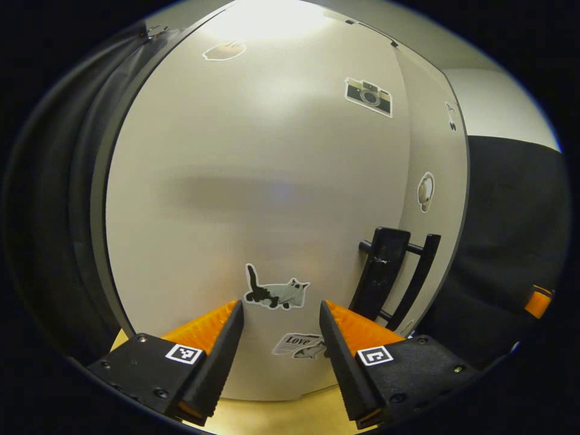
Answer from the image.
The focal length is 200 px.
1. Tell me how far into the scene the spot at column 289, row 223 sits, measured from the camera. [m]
0.135m
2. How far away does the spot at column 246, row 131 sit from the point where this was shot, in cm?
11.4cm
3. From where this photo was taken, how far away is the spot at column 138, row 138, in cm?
9.4cm
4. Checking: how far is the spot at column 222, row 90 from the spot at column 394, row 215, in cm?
18.1cm
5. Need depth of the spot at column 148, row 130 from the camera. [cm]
9.5cm
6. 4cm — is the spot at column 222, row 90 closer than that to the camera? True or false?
false
